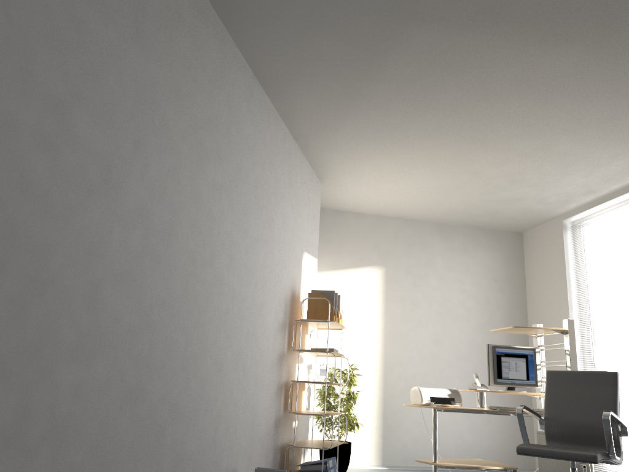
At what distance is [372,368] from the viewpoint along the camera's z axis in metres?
6.40

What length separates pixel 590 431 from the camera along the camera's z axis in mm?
3687

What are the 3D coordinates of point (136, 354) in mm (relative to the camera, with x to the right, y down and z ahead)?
(-790, 525, 2419)

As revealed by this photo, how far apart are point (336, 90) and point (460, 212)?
3.13 meters

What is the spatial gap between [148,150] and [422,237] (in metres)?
4.96

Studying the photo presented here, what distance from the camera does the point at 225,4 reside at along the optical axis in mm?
3239

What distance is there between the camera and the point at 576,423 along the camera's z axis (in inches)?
148

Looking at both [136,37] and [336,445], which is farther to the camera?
[336,445]

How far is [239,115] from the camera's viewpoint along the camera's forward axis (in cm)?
367

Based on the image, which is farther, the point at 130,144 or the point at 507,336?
the point at 507,336

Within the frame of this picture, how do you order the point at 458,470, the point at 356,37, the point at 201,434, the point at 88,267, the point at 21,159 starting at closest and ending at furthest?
the point at 21,159, the point at 88,267, the point at 201,434, the point at 356,37, the point at 458,470

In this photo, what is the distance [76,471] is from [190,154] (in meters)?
1.63

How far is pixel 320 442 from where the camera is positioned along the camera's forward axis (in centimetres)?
471

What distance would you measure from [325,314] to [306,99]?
1823 millimetres

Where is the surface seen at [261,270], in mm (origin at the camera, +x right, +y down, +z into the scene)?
(-393, 257, 4032)

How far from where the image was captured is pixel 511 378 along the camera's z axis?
502 centimetres

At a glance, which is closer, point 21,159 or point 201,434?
point 21,159

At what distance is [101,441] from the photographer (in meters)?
2.17

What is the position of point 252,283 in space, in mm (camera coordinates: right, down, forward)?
(-439, 331, 3840)

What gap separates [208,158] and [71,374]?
154 centimetres

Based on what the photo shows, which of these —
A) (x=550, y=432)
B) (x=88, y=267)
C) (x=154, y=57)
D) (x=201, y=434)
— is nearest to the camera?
(x=88, y=267)

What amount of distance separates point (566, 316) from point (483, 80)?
3619 mm

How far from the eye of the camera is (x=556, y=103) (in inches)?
162
